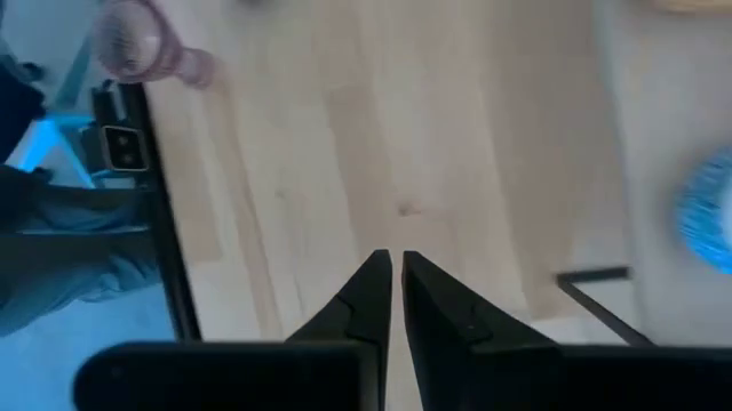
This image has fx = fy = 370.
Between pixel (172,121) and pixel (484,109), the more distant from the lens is pixel (172,121).
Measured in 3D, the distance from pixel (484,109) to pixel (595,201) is 12 cm.
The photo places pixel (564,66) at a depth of 31 cm.
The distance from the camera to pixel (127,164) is 35 cm.
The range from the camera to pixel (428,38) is 33 cm.
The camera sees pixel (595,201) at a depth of 32 cm.
